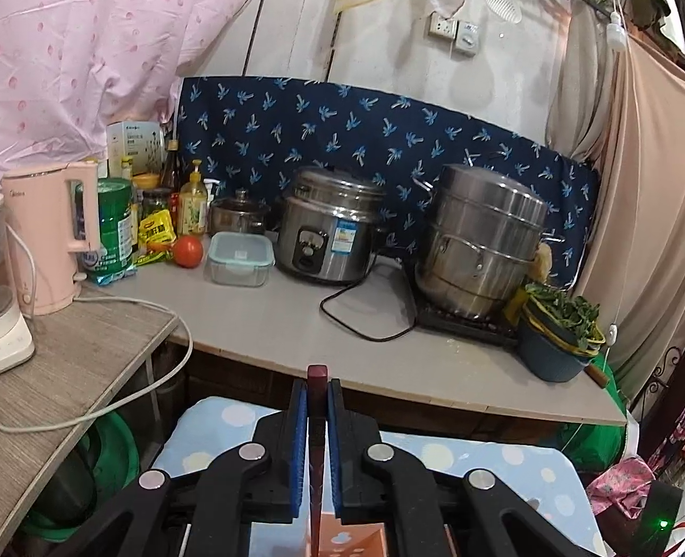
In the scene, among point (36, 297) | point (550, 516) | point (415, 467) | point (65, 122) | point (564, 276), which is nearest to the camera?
point (415, 467)

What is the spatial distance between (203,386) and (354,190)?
560 mm

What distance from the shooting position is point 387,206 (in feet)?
3.294

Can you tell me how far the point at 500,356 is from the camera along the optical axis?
27.02 inches

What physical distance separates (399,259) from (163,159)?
0.866 meters

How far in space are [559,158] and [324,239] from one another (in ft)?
2.780

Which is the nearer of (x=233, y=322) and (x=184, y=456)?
(x=184, y=456)

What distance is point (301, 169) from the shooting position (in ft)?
2.443

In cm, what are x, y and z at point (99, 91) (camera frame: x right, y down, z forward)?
(-58.1, -48.4, 54.0)

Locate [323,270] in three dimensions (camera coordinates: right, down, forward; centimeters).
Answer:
(-4.3, -1.8, 75.8)

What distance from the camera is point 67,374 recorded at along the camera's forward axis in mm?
299

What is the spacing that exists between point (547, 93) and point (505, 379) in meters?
1.045

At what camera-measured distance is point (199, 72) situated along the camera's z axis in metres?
0.914

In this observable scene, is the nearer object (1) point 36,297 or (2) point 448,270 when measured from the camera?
(1) point 36,297

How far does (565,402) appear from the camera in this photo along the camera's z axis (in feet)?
1.862

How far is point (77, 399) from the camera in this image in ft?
0.901

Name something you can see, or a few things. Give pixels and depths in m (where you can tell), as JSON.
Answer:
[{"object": "rice cooker", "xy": [327, 227], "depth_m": 0.721}, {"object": "pink kettle", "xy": [50, 240], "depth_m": 0.362}, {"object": "dark red chopstick", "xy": [317, 469]}, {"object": "grey counter", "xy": [295, 325], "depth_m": 0.608}]

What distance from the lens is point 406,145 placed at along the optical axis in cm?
90.8
